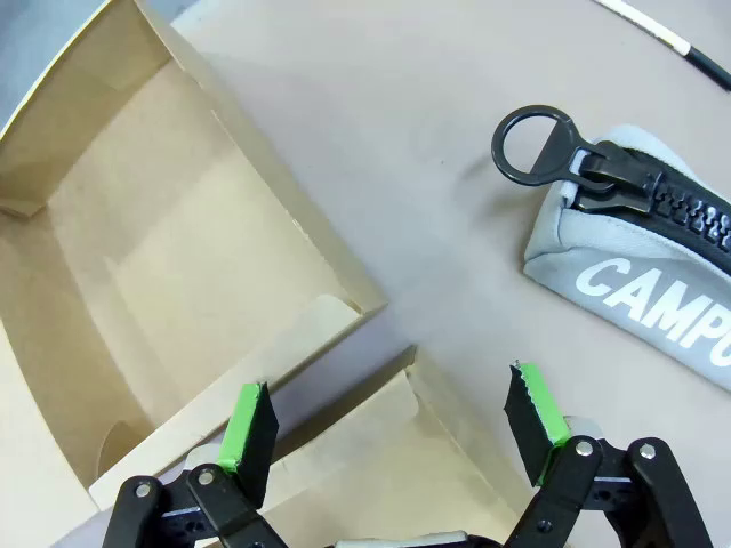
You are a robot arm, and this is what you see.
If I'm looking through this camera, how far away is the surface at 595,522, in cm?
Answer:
About 21.6 cm.
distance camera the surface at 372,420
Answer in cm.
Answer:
It's about 23.7 cm away.
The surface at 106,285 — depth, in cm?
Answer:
That's 26.5 cm.
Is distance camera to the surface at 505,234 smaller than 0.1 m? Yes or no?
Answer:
No.
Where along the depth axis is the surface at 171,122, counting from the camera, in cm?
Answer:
It's 26.1 cm away.
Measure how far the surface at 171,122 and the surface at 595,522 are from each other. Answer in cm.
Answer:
It comes to 40.7 cm.
